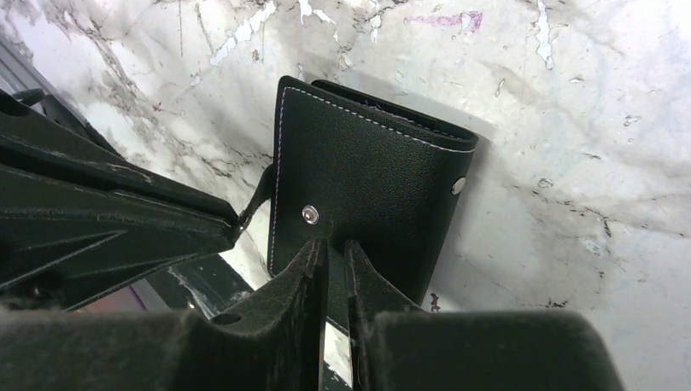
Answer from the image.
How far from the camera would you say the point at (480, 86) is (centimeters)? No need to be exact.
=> 12
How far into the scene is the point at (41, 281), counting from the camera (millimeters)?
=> 138
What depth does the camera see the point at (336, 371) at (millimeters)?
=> 215
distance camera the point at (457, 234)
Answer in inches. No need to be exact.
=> 5
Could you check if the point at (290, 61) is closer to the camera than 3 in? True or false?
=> False
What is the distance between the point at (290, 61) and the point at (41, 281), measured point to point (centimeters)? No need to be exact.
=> 13
